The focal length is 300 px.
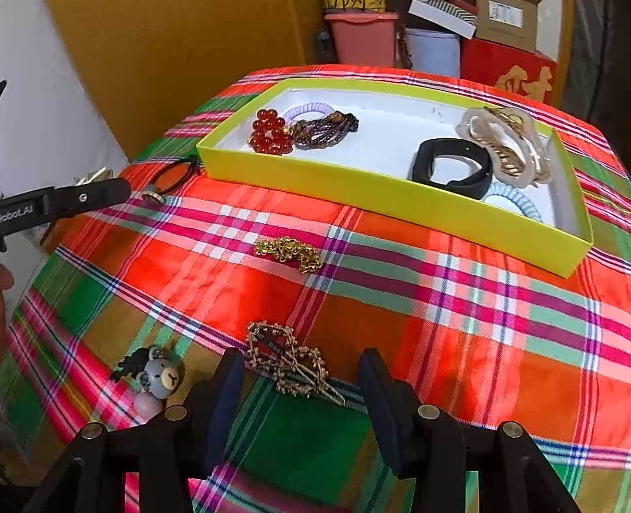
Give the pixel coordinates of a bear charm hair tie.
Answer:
[158,377]

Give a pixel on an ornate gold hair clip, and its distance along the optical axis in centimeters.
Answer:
[290,365], 12.8 centimeters

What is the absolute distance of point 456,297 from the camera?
139 mm

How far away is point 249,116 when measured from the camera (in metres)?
0.254

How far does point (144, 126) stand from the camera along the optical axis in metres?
0.855

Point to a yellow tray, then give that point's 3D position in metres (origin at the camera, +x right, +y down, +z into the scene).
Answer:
(378, 190), at (0.037, -0.038, 0.166)

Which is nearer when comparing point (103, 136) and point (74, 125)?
point (74, 125)

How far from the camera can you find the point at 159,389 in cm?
11.7

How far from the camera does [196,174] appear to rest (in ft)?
0.785

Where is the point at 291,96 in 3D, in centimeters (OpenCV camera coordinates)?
(-2.4, -17.8, 29.2)

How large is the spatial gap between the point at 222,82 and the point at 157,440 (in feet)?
2.854

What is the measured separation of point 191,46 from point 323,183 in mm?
758

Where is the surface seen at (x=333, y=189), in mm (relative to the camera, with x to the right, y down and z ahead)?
(12, -42, 182)

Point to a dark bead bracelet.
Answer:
(326,128)

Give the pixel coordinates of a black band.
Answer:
[453,168]

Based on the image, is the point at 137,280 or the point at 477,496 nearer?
the point at 477,496

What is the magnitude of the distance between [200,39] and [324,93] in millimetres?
597

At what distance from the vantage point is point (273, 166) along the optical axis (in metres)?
0.189

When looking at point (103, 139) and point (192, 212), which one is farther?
point (103, 139)

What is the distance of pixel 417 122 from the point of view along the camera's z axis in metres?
0.247

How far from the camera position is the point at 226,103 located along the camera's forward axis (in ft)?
1.152

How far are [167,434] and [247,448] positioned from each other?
61 mm

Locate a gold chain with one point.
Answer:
(290, 250)
